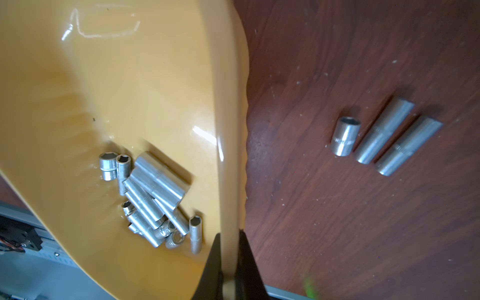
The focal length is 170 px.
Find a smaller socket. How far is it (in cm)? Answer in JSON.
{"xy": [107, 157], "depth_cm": 17.2}
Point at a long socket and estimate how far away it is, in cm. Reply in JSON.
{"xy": [399, 107], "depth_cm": 10.9}
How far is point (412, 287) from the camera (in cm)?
22.9
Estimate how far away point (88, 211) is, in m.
0.18
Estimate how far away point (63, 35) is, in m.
0.12
